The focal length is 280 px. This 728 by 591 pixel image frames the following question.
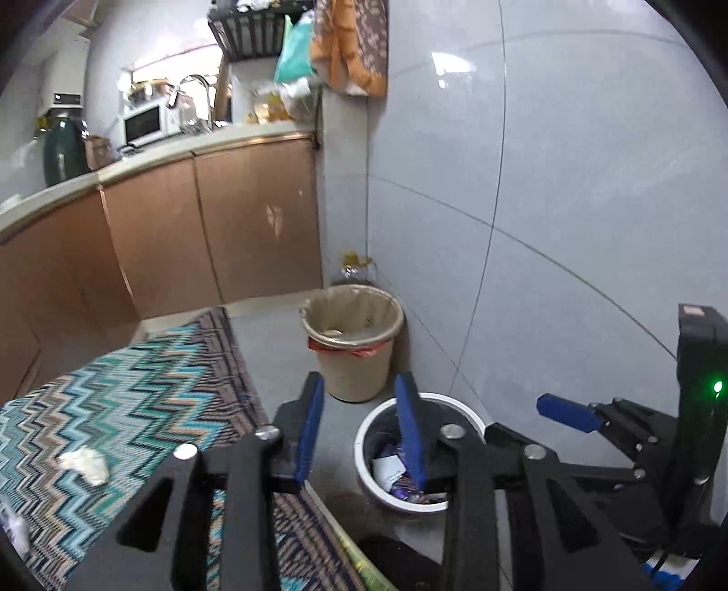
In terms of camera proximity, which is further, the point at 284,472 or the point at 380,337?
the point at 380,337

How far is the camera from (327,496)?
1.892 feet

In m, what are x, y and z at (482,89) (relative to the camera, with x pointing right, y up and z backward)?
(0.185, 0.329, -0.298)

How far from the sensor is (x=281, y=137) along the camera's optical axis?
2.782ft

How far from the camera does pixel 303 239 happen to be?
3.584 ft

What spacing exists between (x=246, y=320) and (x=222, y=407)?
0.981 metres

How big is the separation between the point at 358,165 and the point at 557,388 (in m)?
0.823

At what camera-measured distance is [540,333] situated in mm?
321

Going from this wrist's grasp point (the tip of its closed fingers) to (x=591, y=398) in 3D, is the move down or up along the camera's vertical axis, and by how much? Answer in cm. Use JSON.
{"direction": "down", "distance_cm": 7.6}

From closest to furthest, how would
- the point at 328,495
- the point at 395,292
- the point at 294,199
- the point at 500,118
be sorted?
1. the point at 500,118
2. the point at 328,495
3. the point at 395,292
4. the point at 294,199

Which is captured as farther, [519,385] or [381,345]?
[381,345]

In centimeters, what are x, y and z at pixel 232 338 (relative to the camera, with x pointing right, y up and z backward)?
(-18.1, -4.5, -36.4)

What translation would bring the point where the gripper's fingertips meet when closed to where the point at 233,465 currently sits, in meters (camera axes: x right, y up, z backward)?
(-0.034, -0.008, 0.070)

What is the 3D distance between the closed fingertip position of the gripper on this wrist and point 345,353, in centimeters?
54.8

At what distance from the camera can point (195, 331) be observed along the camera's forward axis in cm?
35.9

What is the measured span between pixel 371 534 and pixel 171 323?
3.867ft

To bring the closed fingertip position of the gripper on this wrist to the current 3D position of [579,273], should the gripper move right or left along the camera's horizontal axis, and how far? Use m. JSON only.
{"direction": "right", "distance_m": 0.249}

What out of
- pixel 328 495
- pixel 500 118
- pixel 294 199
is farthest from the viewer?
pixel 294 199

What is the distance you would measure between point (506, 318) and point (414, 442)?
1.217 feet

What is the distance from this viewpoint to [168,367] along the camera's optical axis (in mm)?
309

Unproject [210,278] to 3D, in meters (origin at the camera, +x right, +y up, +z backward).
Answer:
(-0.627, 0.116, -1.051)

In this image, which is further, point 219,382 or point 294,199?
point 294,199

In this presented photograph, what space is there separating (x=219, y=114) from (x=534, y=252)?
1.613 meters

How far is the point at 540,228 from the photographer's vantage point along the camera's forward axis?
29.0 cm

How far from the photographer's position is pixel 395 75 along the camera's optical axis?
513 mm

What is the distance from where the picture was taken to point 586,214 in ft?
0.716

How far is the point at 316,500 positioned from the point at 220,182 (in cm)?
102.9
